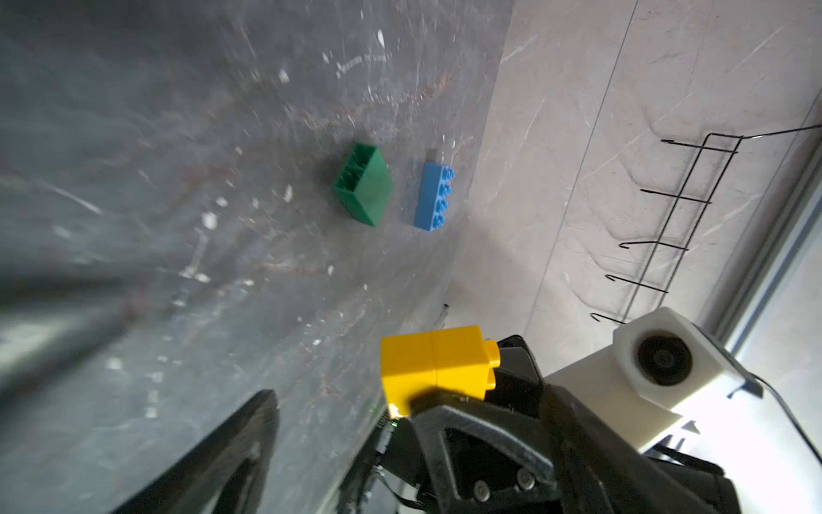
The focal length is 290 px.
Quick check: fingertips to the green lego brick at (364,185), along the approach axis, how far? 9.7cm
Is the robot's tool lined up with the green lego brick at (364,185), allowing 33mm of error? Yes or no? No
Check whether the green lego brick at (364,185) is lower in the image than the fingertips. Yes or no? No
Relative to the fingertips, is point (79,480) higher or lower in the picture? Lower
